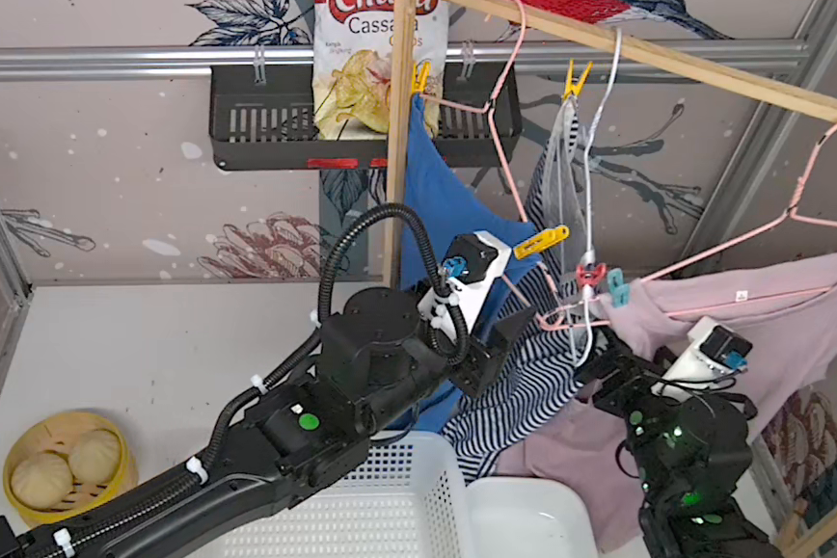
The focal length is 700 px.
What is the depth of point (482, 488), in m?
0.907
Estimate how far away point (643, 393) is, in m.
0.727
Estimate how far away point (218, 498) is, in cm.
48.6
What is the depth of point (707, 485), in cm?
62.4
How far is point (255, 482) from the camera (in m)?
0.499
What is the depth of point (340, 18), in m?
0.861
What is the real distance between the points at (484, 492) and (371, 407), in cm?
41.3
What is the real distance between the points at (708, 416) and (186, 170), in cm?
82.0
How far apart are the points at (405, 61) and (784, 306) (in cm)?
46.1
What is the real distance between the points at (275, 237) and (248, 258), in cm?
6.6
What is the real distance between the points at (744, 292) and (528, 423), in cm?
27.6
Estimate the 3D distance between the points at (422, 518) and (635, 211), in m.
0.683
